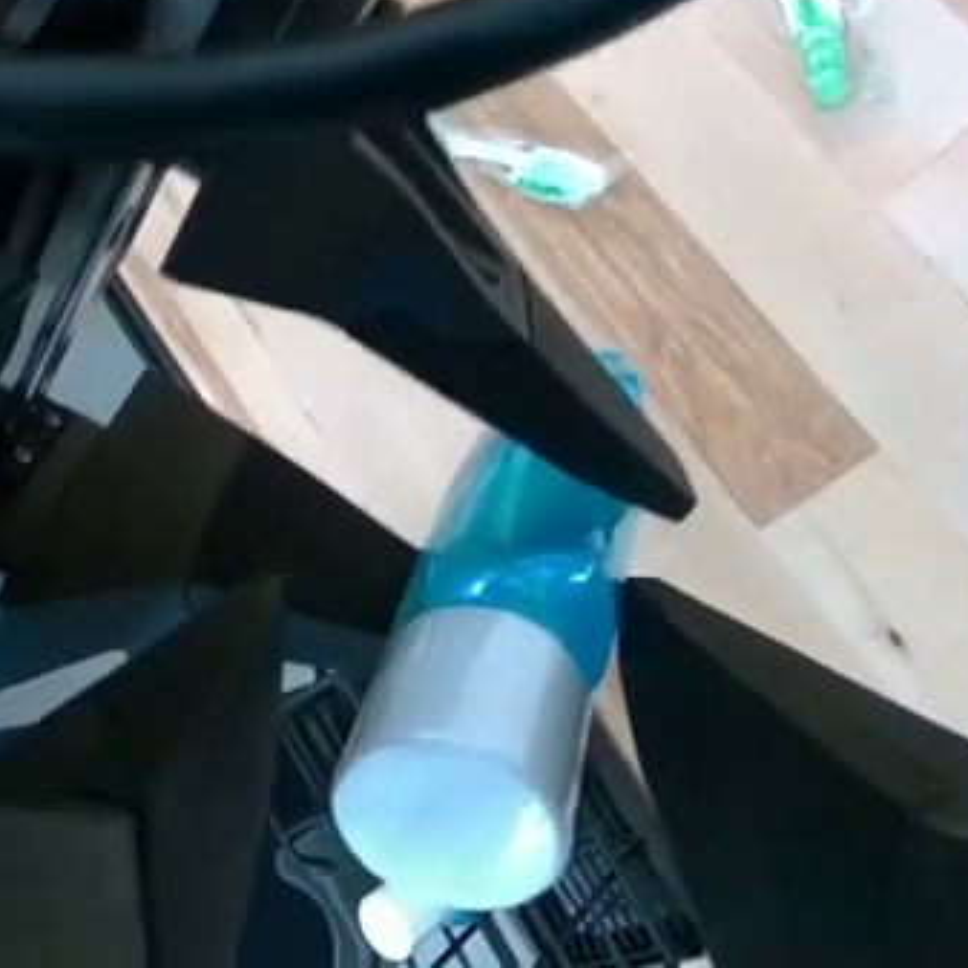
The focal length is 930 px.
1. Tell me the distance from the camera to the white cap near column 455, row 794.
Roughly 8.6 cm
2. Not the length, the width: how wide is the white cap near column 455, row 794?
Roughly 2.2 cm
